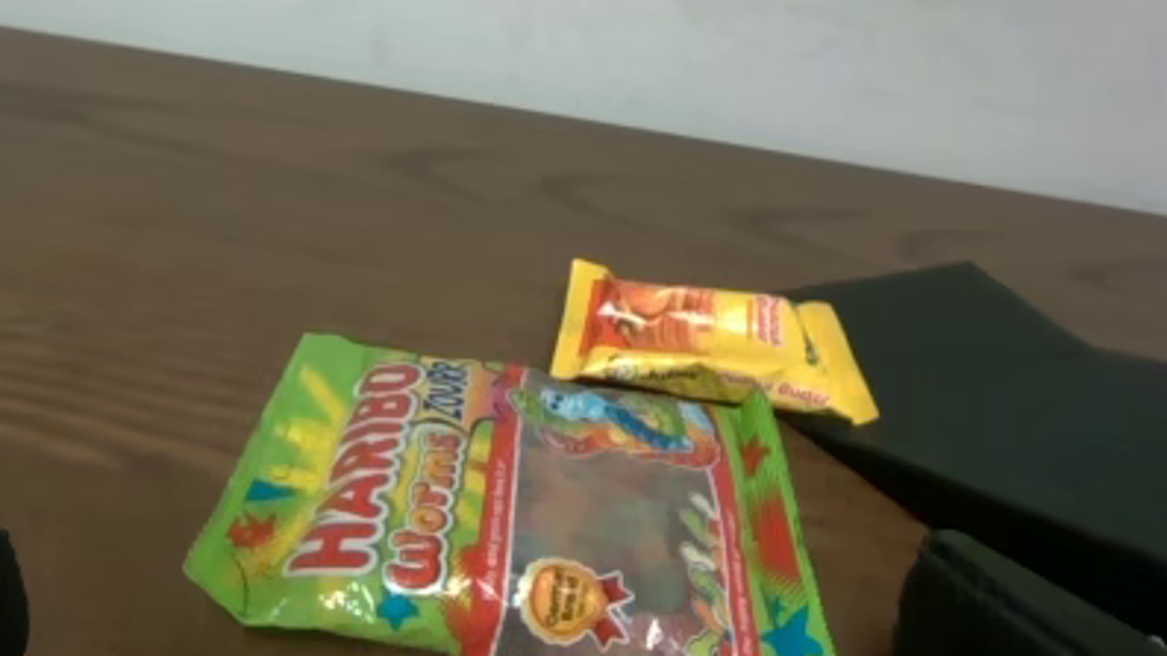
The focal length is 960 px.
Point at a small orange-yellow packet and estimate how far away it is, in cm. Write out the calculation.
Pixel: (712, 345)
Edge pixels: (561, 317), (852, 361)
Size in pixels = √((852 - 561)² + (361 - 317)²) = 294 px
Real size ≈ 12.1 cm
Distance from the camera = focal length · real size / size in pixels = 960 · 12.1 / 294 = 39.5 cm
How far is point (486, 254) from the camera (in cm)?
46.1
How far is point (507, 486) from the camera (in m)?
0.307
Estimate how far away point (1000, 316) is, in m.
0.470
